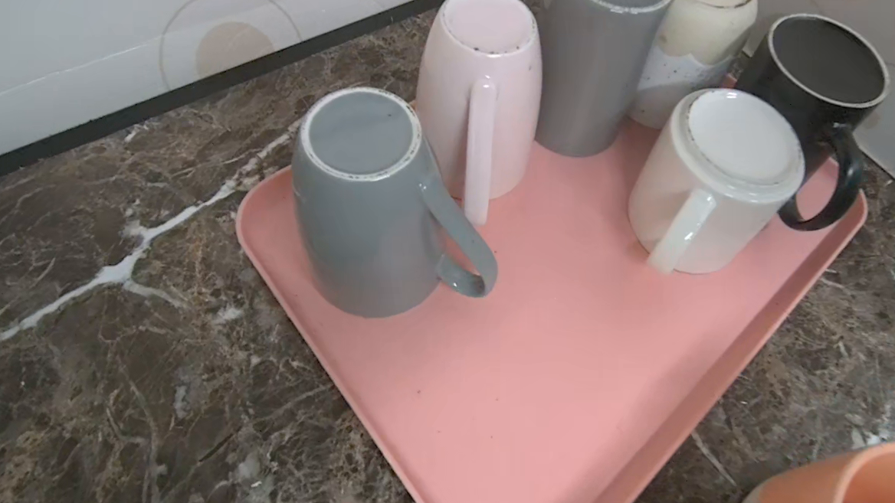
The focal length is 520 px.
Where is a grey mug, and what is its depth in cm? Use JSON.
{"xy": [362, 204], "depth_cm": 22.7}
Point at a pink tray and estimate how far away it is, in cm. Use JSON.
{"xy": [546, 386], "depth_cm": 29.4}
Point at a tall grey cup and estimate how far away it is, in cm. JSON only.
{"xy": [592, 45], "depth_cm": 30.6}
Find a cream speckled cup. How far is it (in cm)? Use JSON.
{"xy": [706, 13], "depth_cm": 33.4}
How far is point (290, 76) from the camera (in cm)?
37.7
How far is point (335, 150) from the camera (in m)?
0.226
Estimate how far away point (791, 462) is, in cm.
29.8
